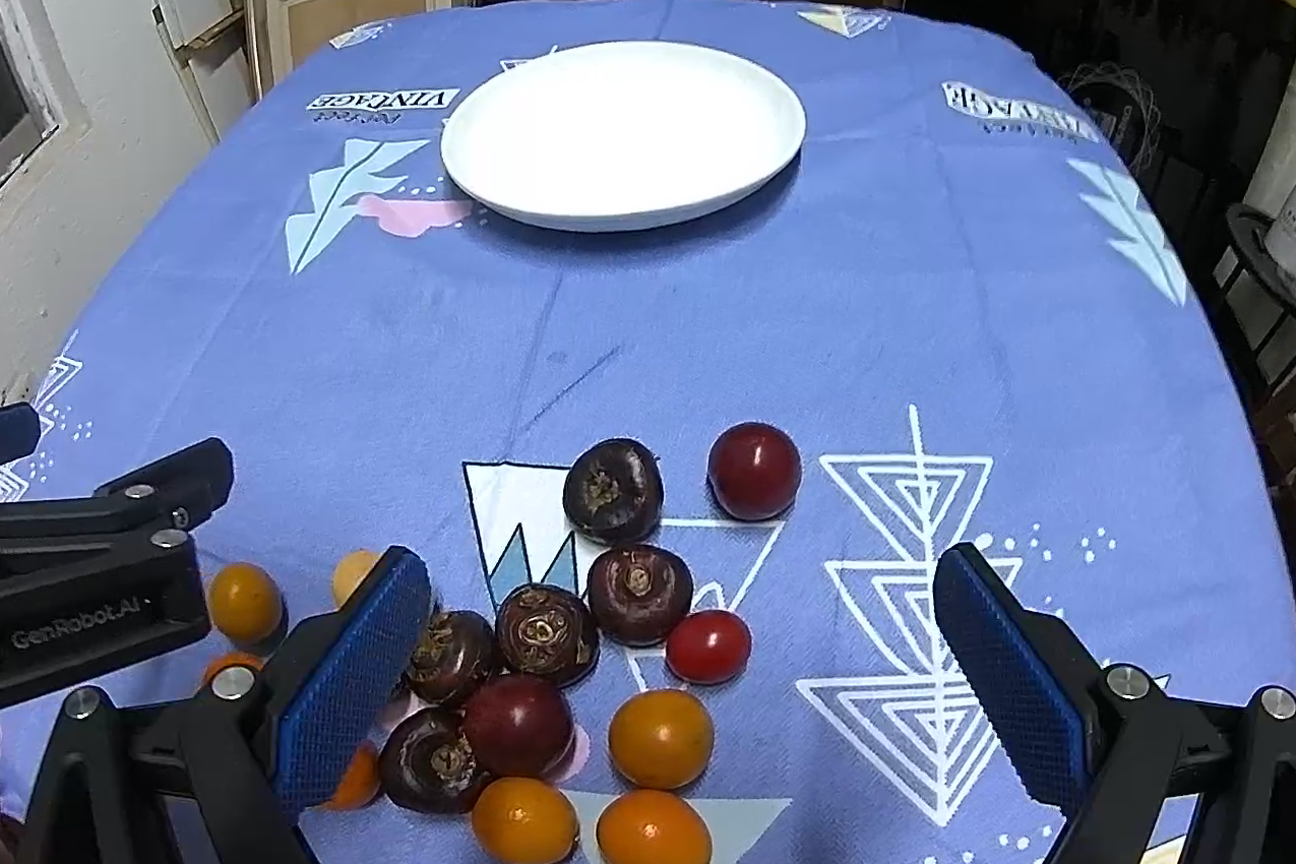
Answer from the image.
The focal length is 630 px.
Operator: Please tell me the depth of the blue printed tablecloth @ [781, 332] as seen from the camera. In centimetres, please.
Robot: That's 32.7 centimetres.
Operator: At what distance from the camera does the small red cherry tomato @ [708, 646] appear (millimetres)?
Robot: I'd estimate 210 millimetres.
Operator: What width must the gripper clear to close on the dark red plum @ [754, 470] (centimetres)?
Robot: 3.9 centimetres
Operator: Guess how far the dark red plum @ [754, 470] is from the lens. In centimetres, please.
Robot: Around 24.6 centimetres.
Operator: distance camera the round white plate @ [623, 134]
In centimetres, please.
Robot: It's 44.1 centimetres away.
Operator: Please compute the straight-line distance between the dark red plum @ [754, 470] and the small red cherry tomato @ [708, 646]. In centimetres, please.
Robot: About 7.2 centimetres, straight-line.
